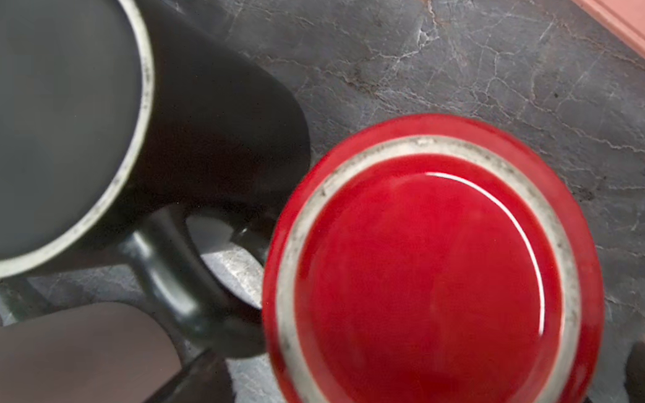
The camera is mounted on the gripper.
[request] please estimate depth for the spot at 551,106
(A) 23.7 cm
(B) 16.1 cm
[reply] B
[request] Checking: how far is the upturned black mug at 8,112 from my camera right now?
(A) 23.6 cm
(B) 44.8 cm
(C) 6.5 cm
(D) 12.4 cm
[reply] D
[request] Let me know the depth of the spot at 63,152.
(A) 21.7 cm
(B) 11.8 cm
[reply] B
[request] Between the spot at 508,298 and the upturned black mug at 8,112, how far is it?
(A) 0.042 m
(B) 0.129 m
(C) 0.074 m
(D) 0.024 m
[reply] B
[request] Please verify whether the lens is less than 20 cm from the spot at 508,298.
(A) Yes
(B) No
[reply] A
